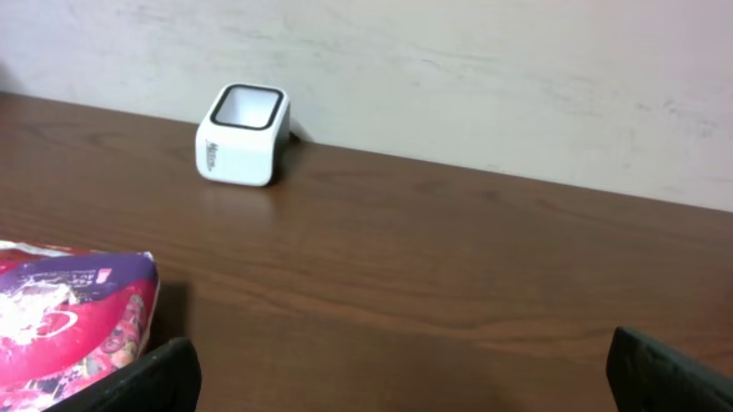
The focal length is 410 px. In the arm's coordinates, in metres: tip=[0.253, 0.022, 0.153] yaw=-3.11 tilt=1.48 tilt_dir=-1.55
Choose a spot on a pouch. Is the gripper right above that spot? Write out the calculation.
Pouch: pixel (69, 323)
Spot straight below the gripper: below the image
Offset right in the image: about -0.161 m
Offset up in the image: about 0.090 m
Image right, in the arm's axes = (cos(yaw), sin(yaw)) = (cos(-3.11), sin(-3.11)) = (-1.000, -0.032)
Image up, in the arm's axes = (-sin(yaw), cos(yaw)) = (0.032, -1.000)
Move = offset right * image right + offset up * image up = -0.161 * (-1.000, -0.032) + 0.090 * (0.032, -1.000) = (0.164, -0.085) m
Goal = tip + move = (0.253, 0.022) + (0.164, -0.085) = (0.417, -0.063) m
Length of the move = sqrt(0.164^2 + (-0.085)^2) = 0.185 m
Lined up (within 0.02 m)? 0.185 >= 0.02, so no
